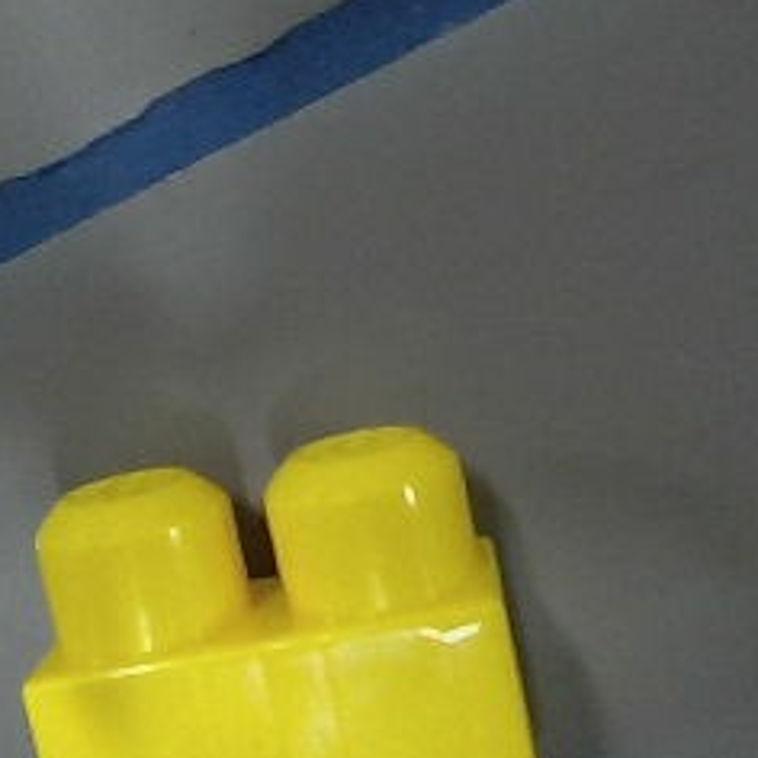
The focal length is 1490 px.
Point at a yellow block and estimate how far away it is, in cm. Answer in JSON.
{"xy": [287, 746], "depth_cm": 18.4}
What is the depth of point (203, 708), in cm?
18.4
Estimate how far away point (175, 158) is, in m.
0.202
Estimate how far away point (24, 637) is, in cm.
21.7
